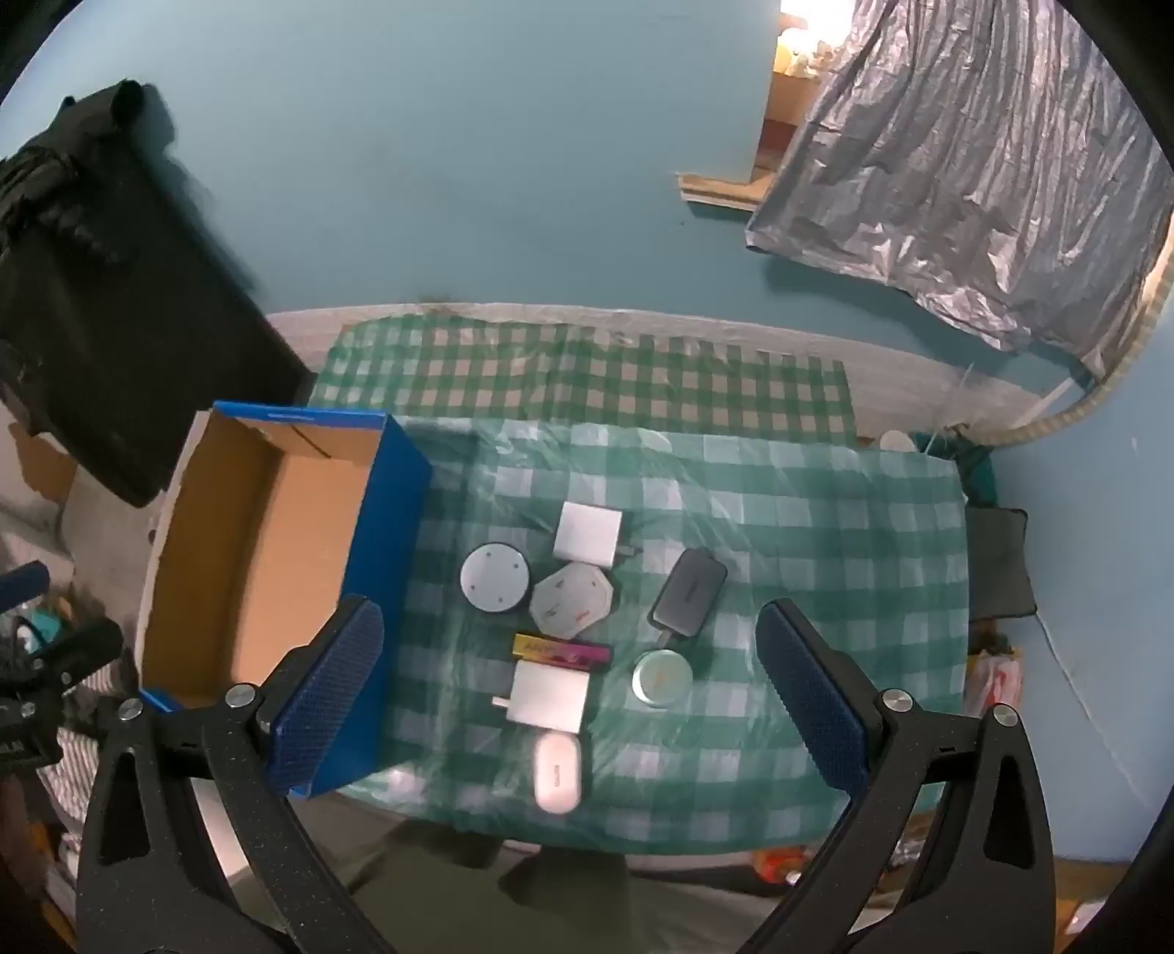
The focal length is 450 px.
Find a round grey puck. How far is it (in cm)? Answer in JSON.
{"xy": [493, 577], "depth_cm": 35.9}
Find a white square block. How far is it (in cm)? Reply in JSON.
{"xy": [588, 536], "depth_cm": 36.9}
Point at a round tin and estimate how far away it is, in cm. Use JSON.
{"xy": [662, 676], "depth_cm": 29.0}
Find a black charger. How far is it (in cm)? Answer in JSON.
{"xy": [688, 592], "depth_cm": 33.5}
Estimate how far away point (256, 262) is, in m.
0.768
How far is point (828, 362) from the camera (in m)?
0.817
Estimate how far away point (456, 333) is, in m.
0.911
